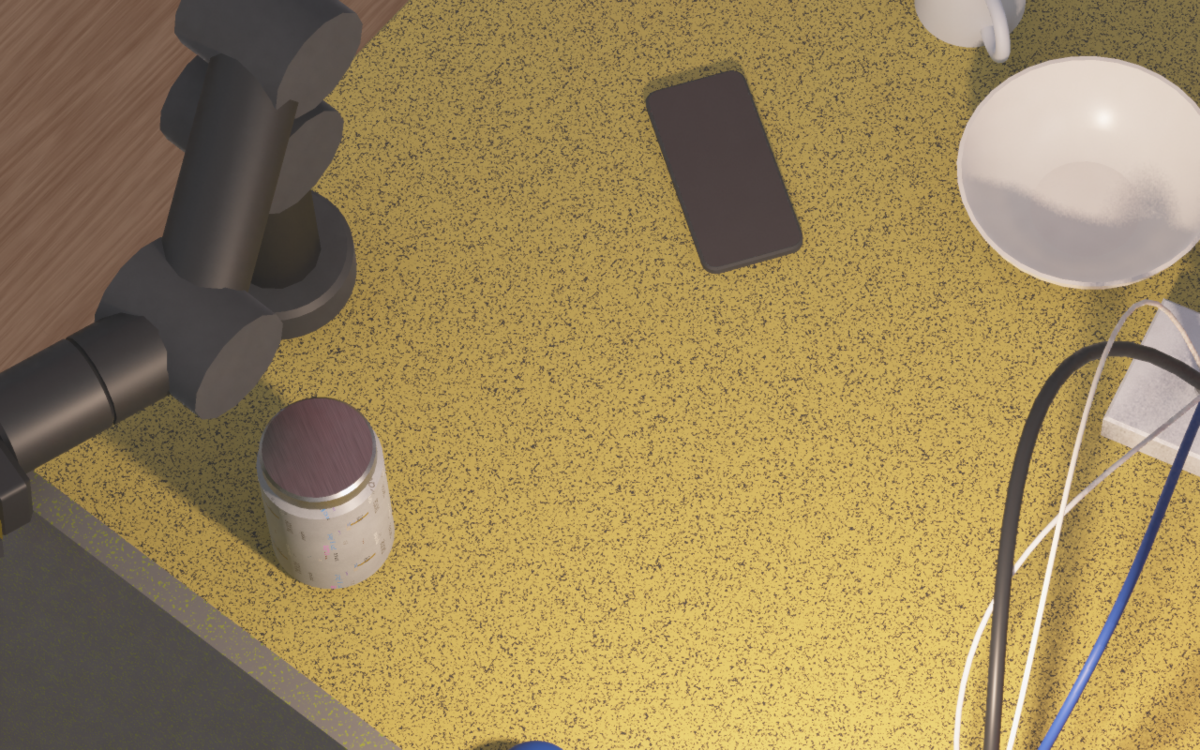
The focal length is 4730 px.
The z-distance from the camera to the mug located at (973, 22) is 10.4 feet.
Relative to the camera, the bowl located at (1085, 172) sits at a depth of 10.4 feet.
Relative to the camera, the jar located at (325, 493) sits at a depth of 9.6 feet.
The phone located at (724, 172) lies at roughly 10.4 feet from the camera.
